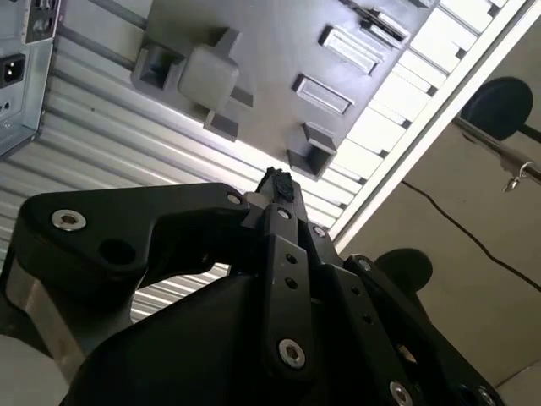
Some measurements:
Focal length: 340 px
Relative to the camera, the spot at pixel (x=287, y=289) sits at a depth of 7.9 cm.
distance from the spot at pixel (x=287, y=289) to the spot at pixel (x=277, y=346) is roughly 1.8 cm
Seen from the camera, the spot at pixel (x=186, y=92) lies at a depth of 18.9 cm.
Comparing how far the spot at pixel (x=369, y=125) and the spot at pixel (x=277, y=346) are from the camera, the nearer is the spot at pixel (x=277, y=346).
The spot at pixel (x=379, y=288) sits 10.4 cm from the camera.
